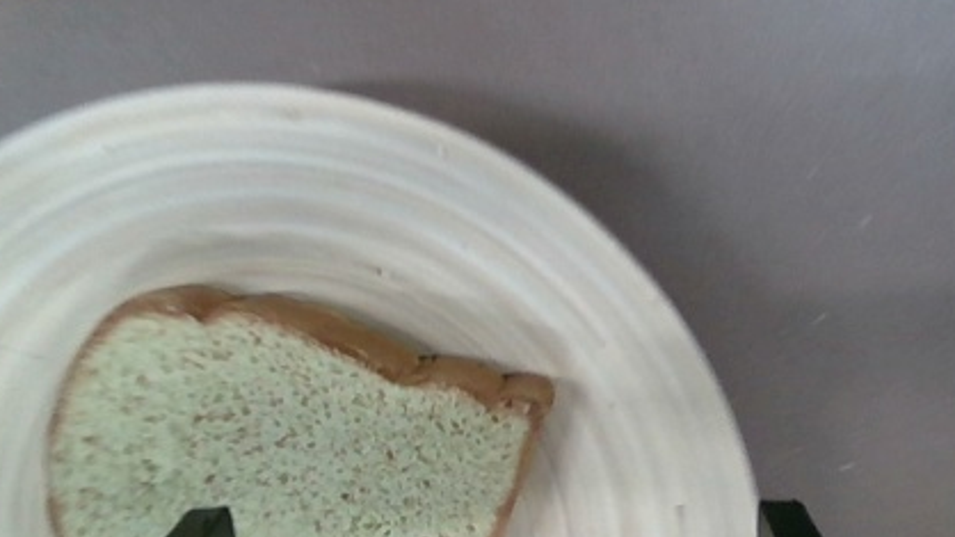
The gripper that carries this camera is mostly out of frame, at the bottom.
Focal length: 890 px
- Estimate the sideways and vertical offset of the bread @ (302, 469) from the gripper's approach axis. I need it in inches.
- The gripper should go 2.6 inches left and 1.4 inches down.
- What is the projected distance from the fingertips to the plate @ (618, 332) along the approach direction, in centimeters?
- Something like 8.5 centimeters.
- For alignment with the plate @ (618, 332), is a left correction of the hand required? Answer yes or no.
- No
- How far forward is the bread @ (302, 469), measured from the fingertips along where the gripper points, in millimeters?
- 104 millimeters from the fingertips.
